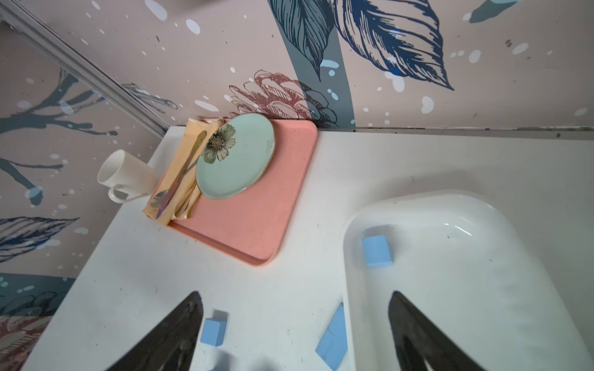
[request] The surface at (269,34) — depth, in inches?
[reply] ~12.4 in
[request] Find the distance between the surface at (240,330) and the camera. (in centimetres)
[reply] ~30.4 cm
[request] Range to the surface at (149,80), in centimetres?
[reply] ~51.6 cm
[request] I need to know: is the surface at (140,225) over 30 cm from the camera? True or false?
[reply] true
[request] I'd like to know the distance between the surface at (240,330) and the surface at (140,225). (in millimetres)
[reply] ~367 mm
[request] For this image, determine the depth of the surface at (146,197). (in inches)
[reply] ~21.1 in
